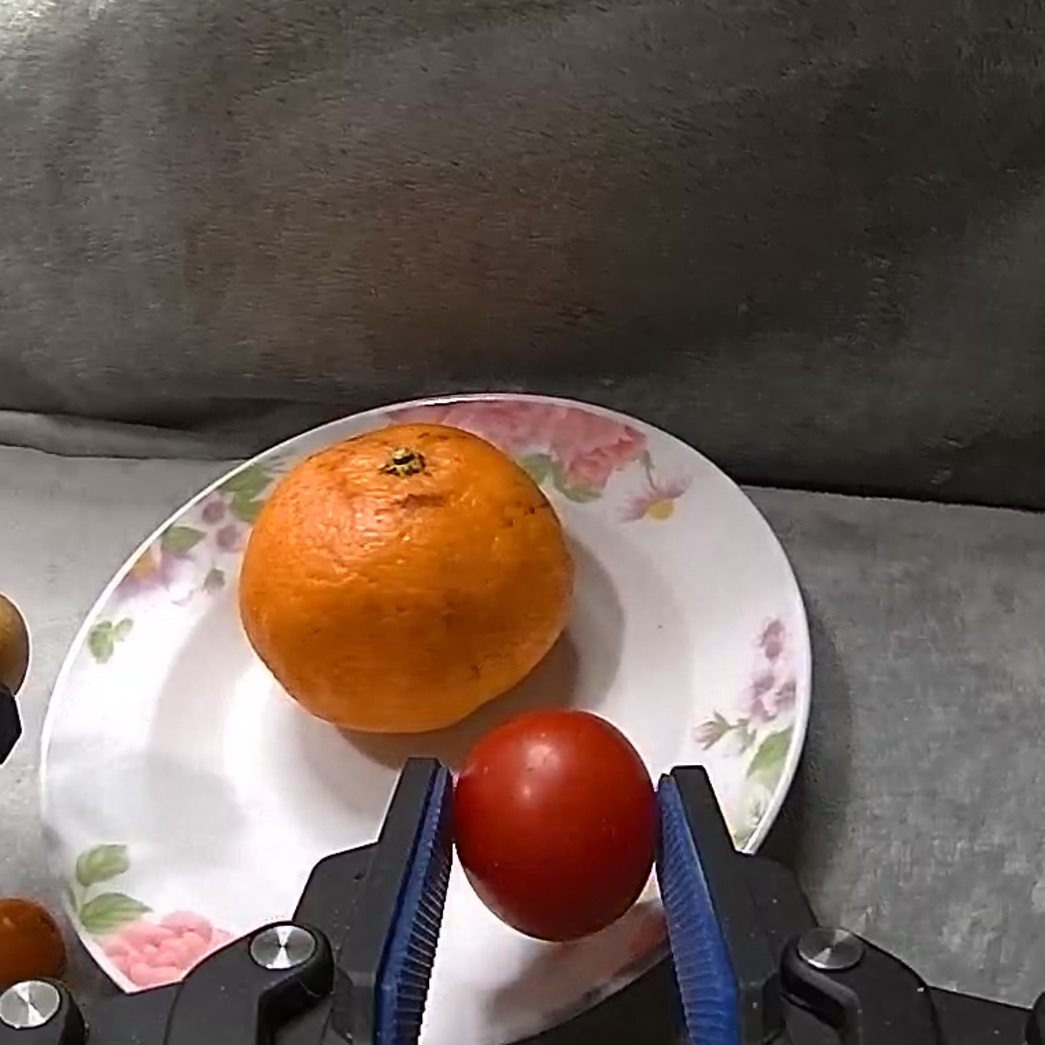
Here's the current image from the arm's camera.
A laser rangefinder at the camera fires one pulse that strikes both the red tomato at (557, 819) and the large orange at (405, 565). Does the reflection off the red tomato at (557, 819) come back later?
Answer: no
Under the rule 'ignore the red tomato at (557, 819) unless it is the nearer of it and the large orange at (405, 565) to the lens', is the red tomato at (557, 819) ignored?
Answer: no
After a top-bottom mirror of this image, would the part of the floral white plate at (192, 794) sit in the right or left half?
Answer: left
